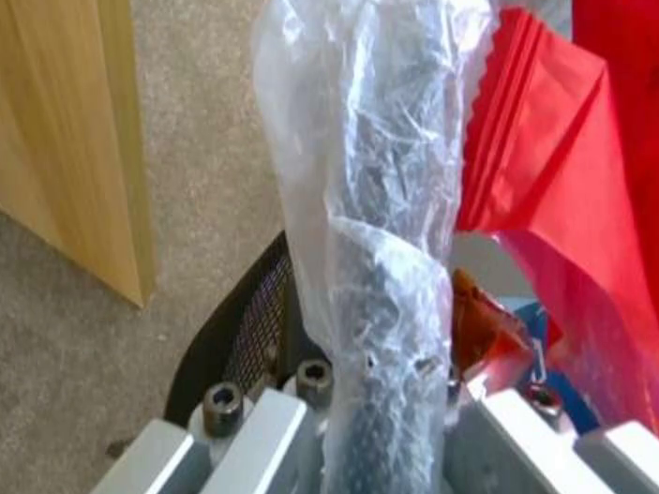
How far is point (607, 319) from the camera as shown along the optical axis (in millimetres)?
135

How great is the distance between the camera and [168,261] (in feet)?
1.565

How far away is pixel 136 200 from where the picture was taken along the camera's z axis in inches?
12.98

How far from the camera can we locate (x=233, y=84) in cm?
60.0

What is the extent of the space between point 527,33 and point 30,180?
37.8cm

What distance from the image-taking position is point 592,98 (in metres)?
0.126

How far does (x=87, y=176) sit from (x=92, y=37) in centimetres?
11.6

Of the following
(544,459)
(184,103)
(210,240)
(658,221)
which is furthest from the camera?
(184,103)

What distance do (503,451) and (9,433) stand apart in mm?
440

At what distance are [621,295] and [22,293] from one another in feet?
1.565

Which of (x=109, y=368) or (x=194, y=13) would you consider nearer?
(x=109, y=368)

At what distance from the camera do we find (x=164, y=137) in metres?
0.533

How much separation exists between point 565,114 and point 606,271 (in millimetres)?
35

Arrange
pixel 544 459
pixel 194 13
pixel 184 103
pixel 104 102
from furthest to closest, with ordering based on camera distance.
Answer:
pixel 194 13, pixel 184 103, pixel 104 102, pixel 544 459

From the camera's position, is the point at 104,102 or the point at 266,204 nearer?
the point at 104,102

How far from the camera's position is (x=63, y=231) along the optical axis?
0.400 meters

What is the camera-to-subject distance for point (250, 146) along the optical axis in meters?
0.566

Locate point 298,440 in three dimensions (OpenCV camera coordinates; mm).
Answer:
(-6, 28, 86)

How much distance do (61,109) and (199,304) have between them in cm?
23.0

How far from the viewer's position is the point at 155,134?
0.531 metres

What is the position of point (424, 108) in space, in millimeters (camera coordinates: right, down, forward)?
(21, -23, 103)

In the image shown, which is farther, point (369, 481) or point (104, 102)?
point (104, 102)

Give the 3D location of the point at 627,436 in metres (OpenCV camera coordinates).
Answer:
(0.053, 0.025, 0.082)
